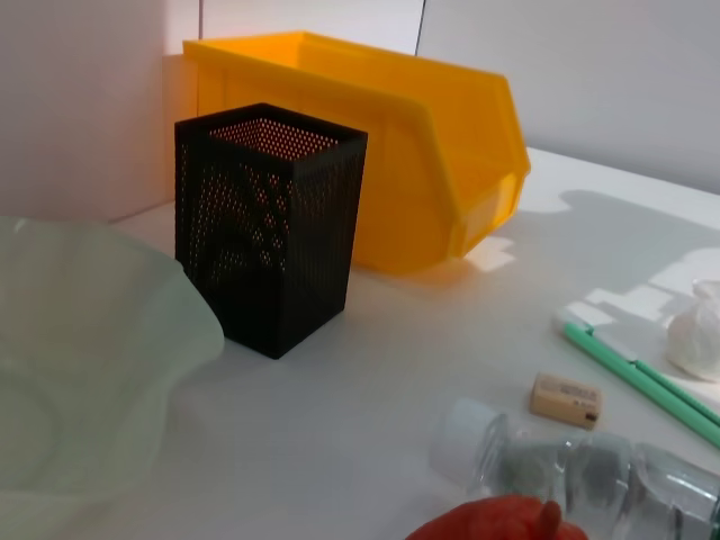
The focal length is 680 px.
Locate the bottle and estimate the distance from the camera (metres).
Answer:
[585,474], 0.247 metres

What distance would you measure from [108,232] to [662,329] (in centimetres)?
33.6

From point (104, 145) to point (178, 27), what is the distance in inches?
3.89

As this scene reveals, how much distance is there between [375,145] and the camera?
1.375 ft

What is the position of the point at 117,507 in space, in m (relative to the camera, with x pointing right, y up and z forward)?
(-0.089, -0.089, 0.261)

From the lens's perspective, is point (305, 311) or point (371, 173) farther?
point (371, 173)

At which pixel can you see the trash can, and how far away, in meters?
(383, 147), 0.417 meters

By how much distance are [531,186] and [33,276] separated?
47.1cm

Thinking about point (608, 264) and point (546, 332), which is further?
point (608, 264)

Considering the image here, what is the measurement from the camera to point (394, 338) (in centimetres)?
39.0

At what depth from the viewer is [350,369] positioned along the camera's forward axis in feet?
1.175

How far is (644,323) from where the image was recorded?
1.453ft

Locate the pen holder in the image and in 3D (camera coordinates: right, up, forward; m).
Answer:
[271, 225], at (-0.039, 0.023, 0.329)

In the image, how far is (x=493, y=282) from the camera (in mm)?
469

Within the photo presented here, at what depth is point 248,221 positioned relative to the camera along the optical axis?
33.4 cm

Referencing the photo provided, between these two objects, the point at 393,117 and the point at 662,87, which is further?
the point at 662,87

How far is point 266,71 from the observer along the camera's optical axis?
434 millimetres

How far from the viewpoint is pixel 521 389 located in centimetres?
36.2

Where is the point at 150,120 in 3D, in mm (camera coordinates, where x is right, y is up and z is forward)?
(-140, 106, 476)

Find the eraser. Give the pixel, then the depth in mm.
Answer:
(565, 401), 337 mm

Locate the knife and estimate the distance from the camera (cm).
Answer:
(641, 377), 36.8 cm

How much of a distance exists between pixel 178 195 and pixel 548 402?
0.694 ft
